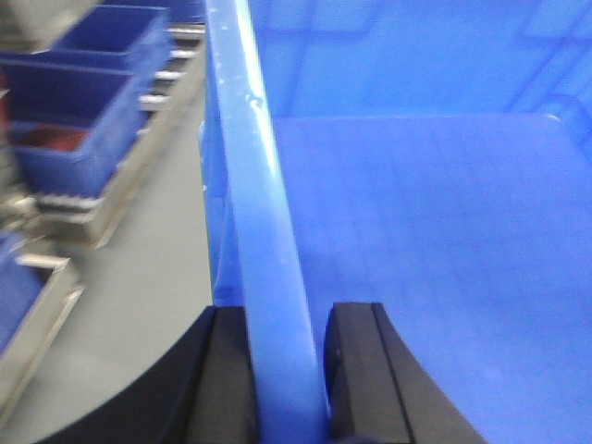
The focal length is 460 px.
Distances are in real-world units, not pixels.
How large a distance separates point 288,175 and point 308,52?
89 mm

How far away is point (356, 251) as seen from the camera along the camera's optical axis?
0.314 m

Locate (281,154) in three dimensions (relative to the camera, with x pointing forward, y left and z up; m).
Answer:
(0.362, 0.003, 0.038)

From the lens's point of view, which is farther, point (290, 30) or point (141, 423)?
point (290, 30)

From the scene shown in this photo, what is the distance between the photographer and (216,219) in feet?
0.707

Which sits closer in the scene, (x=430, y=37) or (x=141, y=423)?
(x=141, y=423)

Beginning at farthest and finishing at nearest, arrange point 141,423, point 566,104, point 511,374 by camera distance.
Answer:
point 566,104 > point 511,374 > point 141,423

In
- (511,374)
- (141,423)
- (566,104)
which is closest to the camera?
(141,423)

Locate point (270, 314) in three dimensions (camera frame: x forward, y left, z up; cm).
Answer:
(10.3, 0.3, -2.5)

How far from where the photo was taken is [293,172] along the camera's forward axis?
35.0 centimetres

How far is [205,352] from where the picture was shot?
0.092 metres

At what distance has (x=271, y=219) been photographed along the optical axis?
0.104 metres

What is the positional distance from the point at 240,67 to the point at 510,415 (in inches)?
9.54

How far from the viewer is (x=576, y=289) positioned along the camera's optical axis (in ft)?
1.066

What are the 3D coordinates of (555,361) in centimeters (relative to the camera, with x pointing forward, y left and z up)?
(29.0, -17.0, -10.1)

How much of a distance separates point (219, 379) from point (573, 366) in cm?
29.2

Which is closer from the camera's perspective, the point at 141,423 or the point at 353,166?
the point at 141,423

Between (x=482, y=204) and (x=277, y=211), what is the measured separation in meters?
0.282

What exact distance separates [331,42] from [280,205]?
230 mm

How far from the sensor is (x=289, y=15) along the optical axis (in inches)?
12.01

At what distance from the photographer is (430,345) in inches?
11.18

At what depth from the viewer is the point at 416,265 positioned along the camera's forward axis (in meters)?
0.307

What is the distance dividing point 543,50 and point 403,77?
4.36 inches
